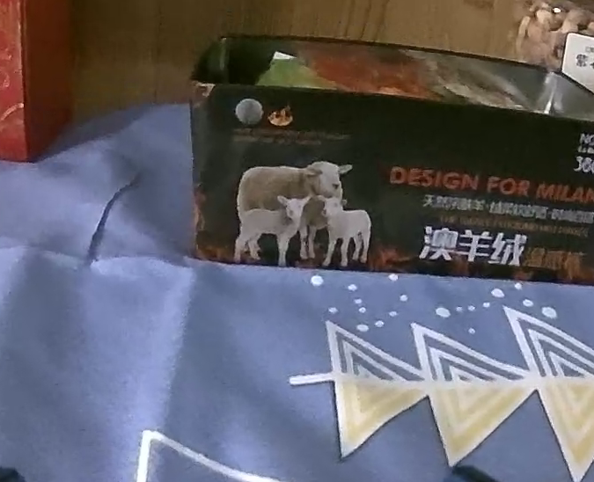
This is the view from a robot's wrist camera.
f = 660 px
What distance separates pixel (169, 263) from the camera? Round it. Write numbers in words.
Twenty-eight centimetres.

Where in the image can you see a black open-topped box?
(412, 164)

